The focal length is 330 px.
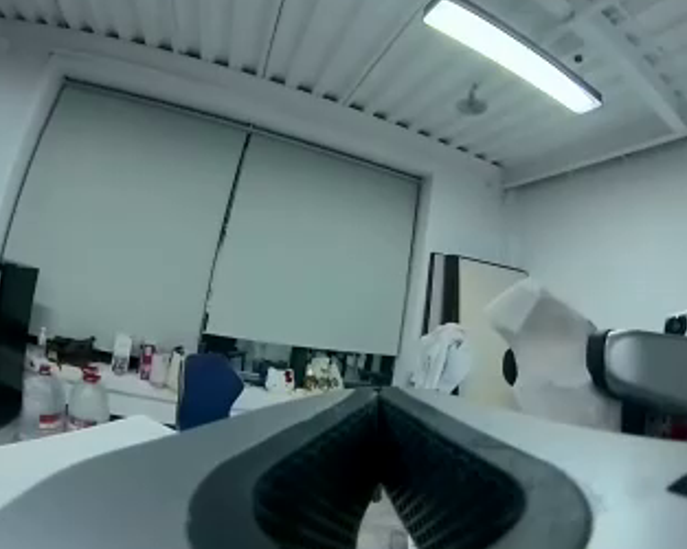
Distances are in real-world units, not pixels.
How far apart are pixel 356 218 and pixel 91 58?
9.184 ft

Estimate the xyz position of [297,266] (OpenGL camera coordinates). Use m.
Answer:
(-0.413, 0.065, -2.972)

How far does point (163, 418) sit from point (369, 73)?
3.108 m

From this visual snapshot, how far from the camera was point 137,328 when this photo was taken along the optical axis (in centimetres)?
253.2

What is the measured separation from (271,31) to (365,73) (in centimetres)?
77.0

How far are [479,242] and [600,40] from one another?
2400 mm

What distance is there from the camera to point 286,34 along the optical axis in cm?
195.7

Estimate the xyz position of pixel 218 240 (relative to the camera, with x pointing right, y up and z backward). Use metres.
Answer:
(-1.067, 0.274, -2.753)

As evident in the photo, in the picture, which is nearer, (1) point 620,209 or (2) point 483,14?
(2) point 483,14

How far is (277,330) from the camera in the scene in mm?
2923

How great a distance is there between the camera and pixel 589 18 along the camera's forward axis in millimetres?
1088

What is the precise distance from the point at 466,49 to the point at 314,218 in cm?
189.7

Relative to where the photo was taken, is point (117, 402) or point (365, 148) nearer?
point (117, 402)

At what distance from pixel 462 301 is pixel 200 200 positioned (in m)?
2.444

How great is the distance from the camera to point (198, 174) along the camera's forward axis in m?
2.692

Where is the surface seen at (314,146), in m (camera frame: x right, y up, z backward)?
(-0.290, 1.230, -3.039)

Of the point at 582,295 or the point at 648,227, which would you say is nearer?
the point at 648,227

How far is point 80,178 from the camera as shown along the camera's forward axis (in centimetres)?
234.9

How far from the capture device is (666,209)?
194.9cm

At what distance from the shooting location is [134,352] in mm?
2528

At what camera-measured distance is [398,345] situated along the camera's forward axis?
10.820ft
